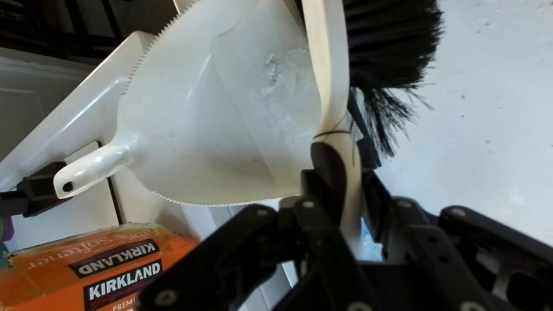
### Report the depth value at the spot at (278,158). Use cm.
30.5 cm.

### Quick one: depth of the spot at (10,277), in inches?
9.9 in.

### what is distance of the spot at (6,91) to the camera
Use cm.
111.7 cm.

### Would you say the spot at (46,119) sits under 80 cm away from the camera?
Yes.

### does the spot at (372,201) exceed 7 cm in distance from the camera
Yes.

